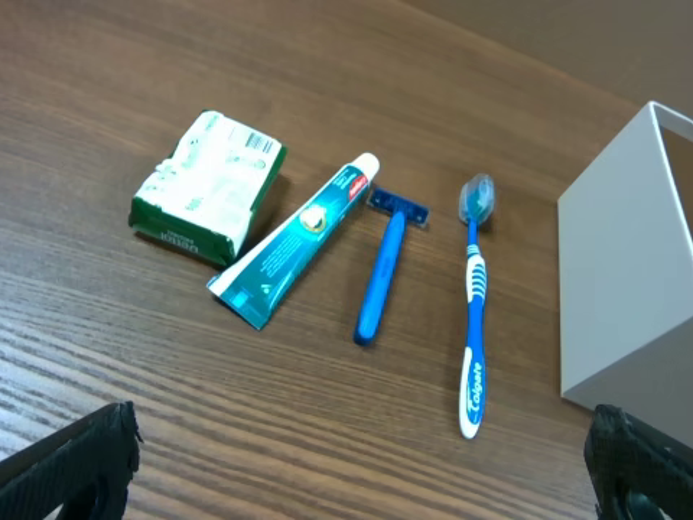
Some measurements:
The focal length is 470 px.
Prompt: How far is the blue razor at <384, 201> from the end of the gripper fingers? No need to be exact. Don't use digits.
Response: twenty-three centimetres

